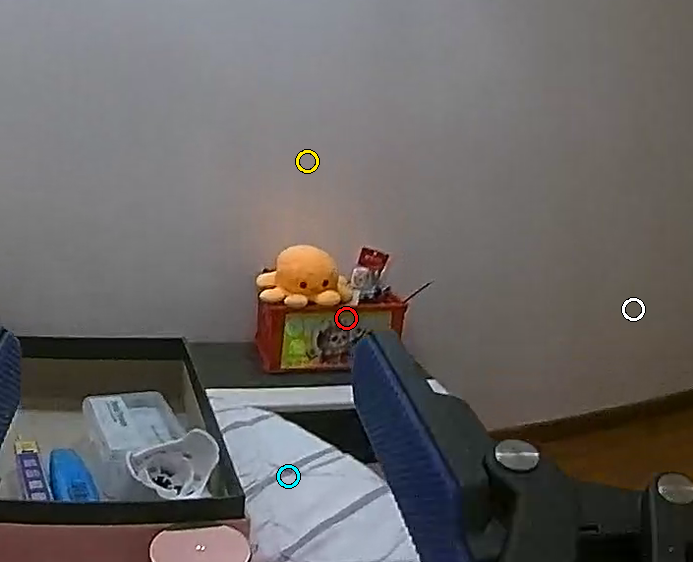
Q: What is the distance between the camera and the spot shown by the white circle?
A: 1.96 m
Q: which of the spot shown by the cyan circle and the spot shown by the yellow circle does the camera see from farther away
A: The spot shown by the yellow circle
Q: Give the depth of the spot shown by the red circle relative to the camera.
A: 1.39 m
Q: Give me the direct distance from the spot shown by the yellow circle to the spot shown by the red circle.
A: 0.41 m
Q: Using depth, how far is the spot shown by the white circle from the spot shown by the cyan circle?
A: 1.88 m
